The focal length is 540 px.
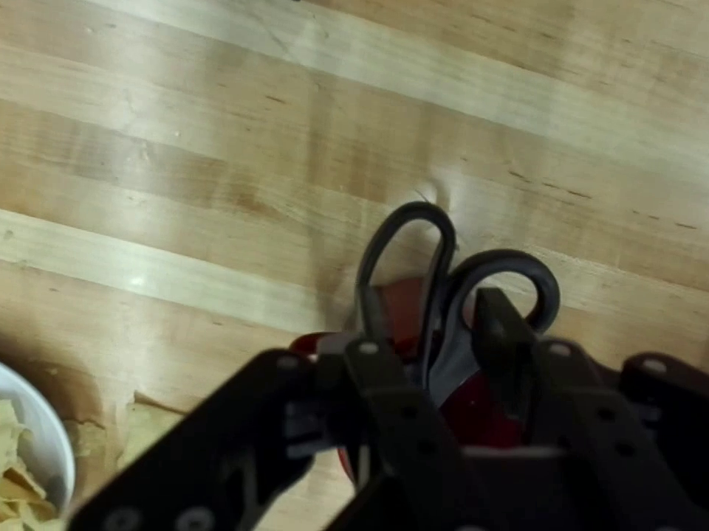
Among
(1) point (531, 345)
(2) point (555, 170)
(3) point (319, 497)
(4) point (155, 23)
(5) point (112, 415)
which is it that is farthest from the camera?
(3) point (319, 497)

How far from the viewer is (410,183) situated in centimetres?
26.7

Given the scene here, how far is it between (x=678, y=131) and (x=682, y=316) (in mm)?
100

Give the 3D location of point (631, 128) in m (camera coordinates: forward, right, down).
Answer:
(0.265, 0.133, -0.066)

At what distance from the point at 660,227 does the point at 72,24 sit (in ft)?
0.979

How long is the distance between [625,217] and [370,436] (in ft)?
0.758

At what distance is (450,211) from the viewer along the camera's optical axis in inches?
10.73

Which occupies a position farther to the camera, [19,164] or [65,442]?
[65,442]

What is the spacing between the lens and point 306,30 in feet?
0.798

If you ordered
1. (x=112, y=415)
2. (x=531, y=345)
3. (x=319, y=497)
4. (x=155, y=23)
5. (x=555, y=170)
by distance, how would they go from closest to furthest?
(x=531, y=345) < (x=155, y=23) < (x=555, y=170) < (x=112, y=415) < (x=319, y=497)

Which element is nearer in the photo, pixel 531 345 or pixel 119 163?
pixel 531 345

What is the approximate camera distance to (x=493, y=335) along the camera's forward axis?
0.502ft

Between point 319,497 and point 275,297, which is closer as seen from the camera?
point 275,297

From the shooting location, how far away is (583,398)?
10.1cm

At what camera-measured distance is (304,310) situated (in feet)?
0.935

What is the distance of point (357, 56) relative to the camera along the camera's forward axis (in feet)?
0.814

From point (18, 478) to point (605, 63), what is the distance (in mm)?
358

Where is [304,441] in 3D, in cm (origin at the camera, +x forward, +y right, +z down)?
(11.7, -1.1, 3.8)

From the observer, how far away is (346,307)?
0.285 meters

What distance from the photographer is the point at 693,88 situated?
261 millimetres

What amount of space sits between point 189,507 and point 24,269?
241 millimetres

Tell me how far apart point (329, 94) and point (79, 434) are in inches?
9.05

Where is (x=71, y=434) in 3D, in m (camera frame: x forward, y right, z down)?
(0.298, -0.159, 0.095)
